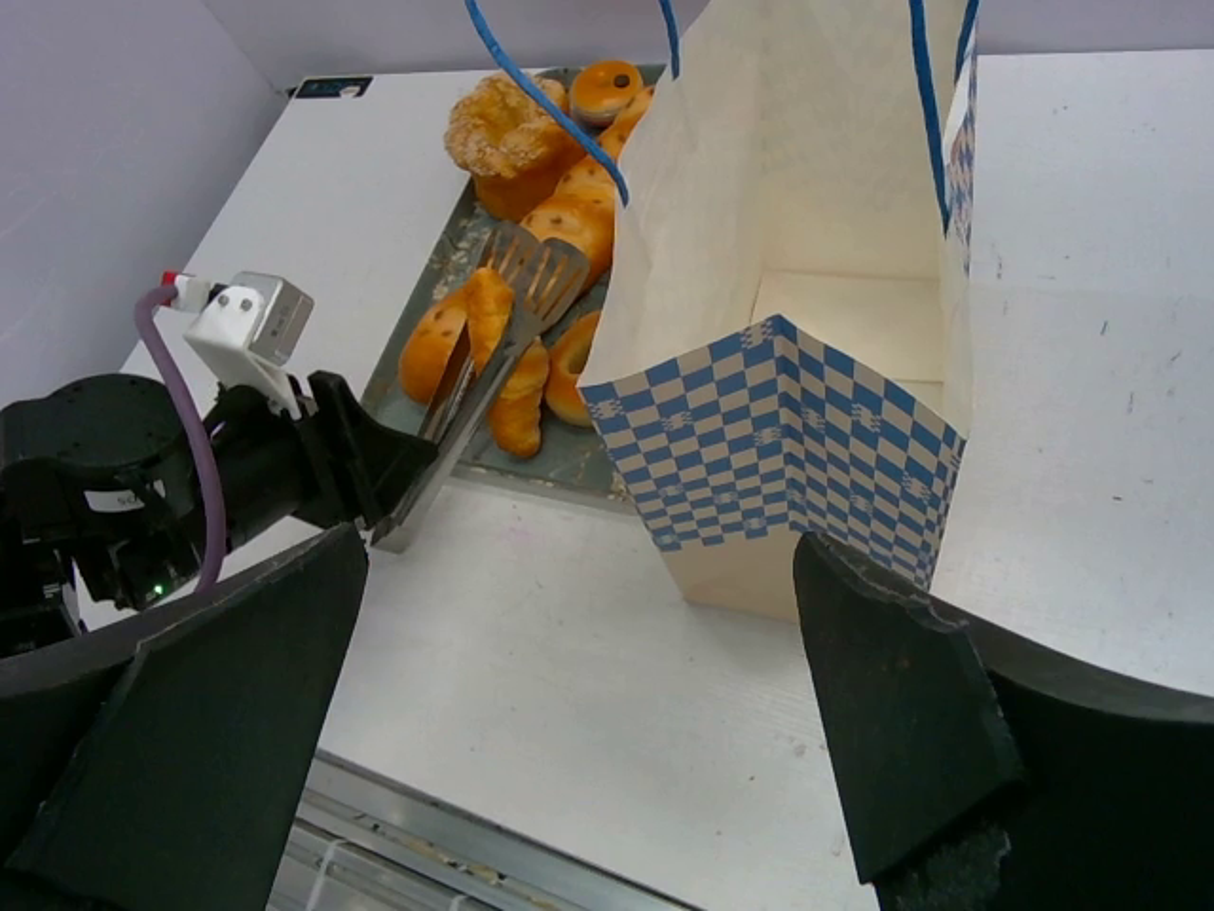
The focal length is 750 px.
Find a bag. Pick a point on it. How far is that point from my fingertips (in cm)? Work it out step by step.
Where the fingertips would meet: pixel (576, 550), depth ≈ 14.9 cm
Bag: pixel (797, 456), depth ≈ 32.8 cm
Ahead = object depth − fingertip depth = 32.8 − 14.9 = 17.9 cm
Right of the fingertips ≈ 9.0 cm
Down from the fingertips ≈ -2.1 cm
Total distance = √(ahead² + right² + down²) = √(17.9² + 9.0² + (-2.1)²) = 20.1 cm
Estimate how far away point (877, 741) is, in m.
0.107
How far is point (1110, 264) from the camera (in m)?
0.521
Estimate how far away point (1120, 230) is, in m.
0.531
